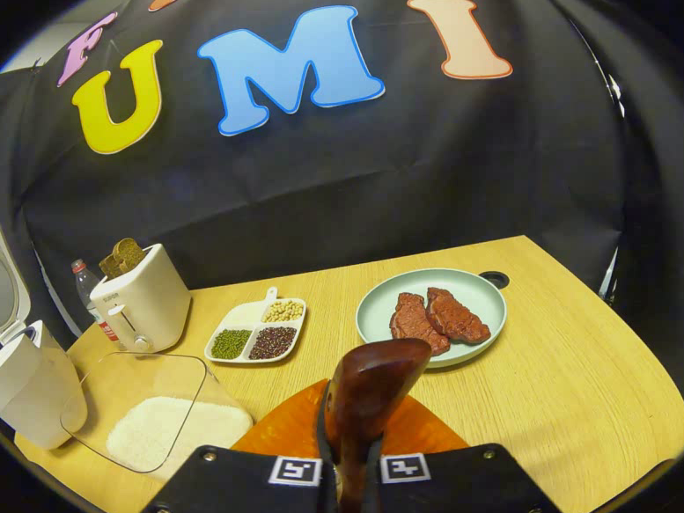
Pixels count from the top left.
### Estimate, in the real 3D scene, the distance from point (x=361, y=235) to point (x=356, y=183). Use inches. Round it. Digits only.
5

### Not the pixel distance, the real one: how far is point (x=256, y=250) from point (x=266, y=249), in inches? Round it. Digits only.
1

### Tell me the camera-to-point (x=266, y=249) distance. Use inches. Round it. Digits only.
24

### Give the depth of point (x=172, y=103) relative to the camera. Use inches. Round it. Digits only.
18

